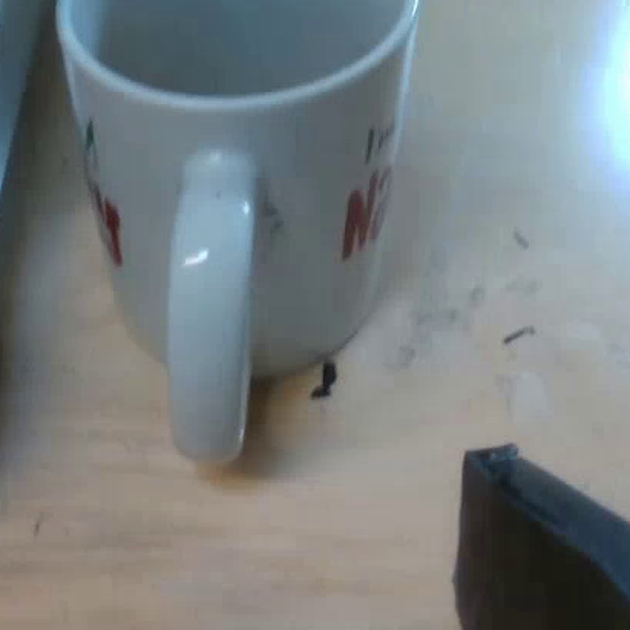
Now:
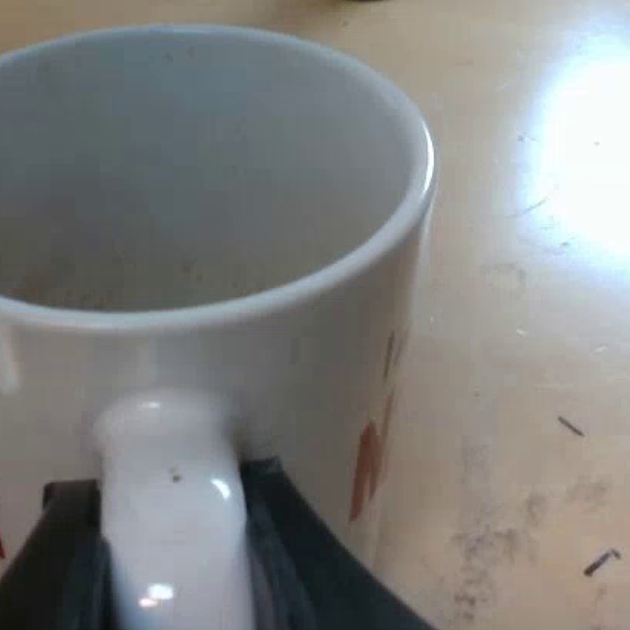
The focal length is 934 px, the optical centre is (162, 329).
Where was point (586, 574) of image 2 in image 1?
[504, 342]
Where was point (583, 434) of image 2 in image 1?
[527, 246]
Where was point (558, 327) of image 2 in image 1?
[529, 168]
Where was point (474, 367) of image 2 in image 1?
[453, 193]
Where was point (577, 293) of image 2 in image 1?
[551, 143]
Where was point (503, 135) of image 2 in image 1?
[522, 11]
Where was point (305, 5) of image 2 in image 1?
out of view
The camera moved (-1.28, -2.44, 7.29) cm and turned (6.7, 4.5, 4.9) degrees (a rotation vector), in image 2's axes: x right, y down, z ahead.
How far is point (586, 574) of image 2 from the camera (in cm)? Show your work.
In image 1: (504, 342)
Lens distortion: small
Without the rotation = (504, 342) rotated by (-6.7, -4.5, -4.9) degrees = (429, 424)
Shift in x = 429 − 586 = -157 px
Pixels from centre = 429 − 162 = 267 px
Depth = (focal length × move right − pixels from centre × move ahead) / shift = (934 × (-1.28) − 267 × 7.29) / (-157) = (-1195.52 − 1946.43) / (-157) = -3141.95 / (-157) = 20.0 cm
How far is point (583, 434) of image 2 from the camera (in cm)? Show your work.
In image 1: (527, 246)
Lens distortion: small
Without the rotation = (527, 246) rotated by (-6.7, -4.5, -4.9) degrees = (440, 329)
Shift in x = 440 − 583 = -143 px
Pixels from centre = 440 − 162 = 278 px
Depth = (focal length × move right − pixels from centre × move ahead) / shift = (934 × (-1.28) − 278 × 7.29) / (-143) = (-1195.52 − 2026.62) / (-143) = -3222.14 / (-143) = 22.5 cm
